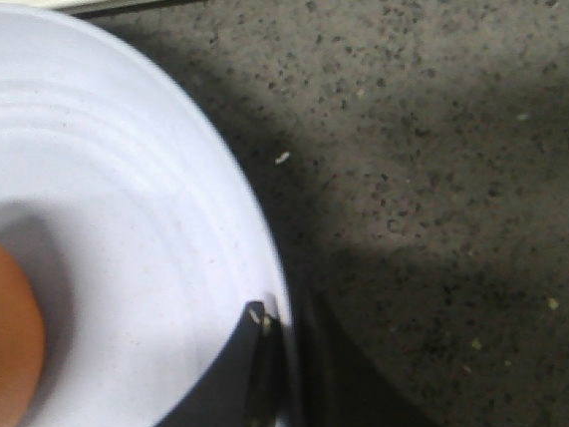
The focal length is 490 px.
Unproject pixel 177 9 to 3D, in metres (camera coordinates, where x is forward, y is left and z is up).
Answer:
(0.164, 0.036, 0.068)

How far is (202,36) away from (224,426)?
0.13 m

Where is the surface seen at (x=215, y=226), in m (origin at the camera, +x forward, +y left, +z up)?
(0.135, 0.019, -0.004)

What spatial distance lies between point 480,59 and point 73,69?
0.12 metres

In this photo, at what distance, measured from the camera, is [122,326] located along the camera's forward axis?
5.93 inches

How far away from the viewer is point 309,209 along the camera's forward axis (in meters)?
0.15

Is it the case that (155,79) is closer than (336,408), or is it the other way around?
(336,408)

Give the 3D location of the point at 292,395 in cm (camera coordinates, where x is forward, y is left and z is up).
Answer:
(10.0, -0.2, -3.7)

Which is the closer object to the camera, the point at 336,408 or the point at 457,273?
the point at 336,408

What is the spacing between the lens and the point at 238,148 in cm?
15.4

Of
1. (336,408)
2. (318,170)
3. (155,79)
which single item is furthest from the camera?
(318,170)

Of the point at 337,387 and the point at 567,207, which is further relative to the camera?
the point at 567,207

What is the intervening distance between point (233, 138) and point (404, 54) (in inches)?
2.25

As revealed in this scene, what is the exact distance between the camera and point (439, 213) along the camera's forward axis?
139 millimetres

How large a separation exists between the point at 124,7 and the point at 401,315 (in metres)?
0.14

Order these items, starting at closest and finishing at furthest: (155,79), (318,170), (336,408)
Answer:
(336,408) < (155,79) < (318,170)

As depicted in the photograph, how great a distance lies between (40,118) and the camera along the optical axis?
16.0 cm

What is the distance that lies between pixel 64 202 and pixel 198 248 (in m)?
0.05

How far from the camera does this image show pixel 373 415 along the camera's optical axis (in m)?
0.07

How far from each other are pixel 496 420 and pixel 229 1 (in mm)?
146

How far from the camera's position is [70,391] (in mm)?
153

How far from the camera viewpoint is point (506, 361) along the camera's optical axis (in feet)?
0.43

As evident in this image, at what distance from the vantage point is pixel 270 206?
150mm
